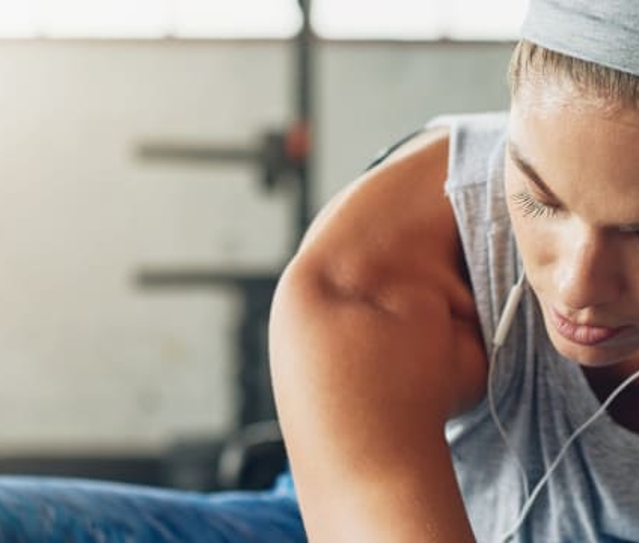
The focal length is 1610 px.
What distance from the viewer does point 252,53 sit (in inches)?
199

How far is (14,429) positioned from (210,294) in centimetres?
73

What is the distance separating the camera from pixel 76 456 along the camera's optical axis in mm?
5009

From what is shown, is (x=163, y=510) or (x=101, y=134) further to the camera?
(x=101, y=134)

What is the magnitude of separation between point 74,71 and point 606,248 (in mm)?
4346

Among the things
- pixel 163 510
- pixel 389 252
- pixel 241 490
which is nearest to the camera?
pixel 389 252

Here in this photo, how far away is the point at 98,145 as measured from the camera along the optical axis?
16.7 ft

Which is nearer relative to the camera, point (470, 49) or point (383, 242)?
point (383, 242)

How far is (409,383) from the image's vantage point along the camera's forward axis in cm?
100

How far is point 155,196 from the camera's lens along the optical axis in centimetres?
507

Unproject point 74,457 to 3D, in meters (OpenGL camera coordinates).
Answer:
(-0.75, -0.57, -5.01)

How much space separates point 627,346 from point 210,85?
4.18 meters

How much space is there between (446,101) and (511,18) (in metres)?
0.33

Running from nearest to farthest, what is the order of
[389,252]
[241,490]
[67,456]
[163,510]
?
1. [389,252]
2. [163,510]
3. [241,490]
4. [67,456]

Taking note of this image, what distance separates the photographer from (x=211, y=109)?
199 inches

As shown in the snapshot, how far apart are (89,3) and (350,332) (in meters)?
4.24

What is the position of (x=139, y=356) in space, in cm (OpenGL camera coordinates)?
(-55, -26, -504)

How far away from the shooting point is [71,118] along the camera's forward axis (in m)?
5.09

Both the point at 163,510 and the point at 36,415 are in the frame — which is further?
the point at 36,415

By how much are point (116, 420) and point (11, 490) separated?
353 centimetres

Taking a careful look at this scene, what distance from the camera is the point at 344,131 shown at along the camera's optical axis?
16.7 ft

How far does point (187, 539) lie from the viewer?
1470mm

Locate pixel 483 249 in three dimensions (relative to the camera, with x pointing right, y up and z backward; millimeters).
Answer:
(110, 15, -1085)
